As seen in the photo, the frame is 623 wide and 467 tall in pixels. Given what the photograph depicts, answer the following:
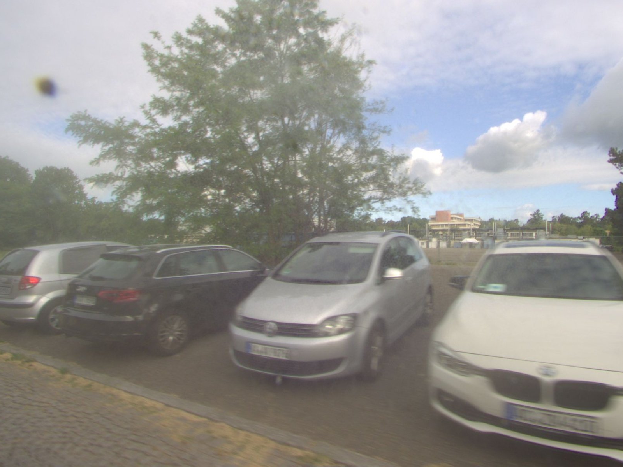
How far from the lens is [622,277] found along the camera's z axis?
11.5 ft

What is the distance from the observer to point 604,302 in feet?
10.4

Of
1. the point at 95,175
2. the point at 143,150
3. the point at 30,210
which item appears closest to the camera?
the point at 95,175

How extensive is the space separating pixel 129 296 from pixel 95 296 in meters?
0.42

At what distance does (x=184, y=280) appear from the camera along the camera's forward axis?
18.1 feet

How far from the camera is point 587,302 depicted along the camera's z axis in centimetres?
323

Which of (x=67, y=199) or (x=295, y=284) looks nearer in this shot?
(x=295, y=284)

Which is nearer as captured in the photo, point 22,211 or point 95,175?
point 95,175

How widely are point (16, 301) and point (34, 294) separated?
0.27 m

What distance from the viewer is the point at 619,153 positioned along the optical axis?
36676 millimetres

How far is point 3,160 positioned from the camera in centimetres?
7759

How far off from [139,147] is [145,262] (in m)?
7.58

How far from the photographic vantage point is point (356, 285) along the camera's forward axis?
14.1 feet

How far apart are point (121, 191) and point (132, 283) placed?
20.2 feet

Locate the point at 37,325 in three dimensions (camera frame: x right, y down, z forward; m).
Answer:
(-4.99, 1.62, 7.31)

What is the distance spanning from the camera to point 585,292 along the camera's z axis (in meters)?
3.57

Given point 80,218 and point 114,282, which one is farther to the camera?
point 80,218

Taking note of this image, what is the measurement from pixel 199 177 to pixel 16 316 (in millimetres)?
7317

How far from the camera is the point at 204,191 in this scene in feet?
43.7

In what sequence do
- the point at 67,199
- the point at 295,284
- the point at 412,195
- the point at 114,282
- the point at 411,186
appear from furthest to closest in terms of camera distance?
the point at 67,199, the point at 411,186, the point at 412,195, the point at 114,282, the point at 295,284

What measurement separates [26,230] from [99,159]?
173 feet

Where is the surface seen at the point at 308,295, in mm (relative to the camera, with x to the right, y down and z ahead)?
(-26, 660, 4219)

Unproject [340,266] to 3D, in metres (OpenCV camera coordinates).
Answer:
(0.46, 0.50, 5.96)
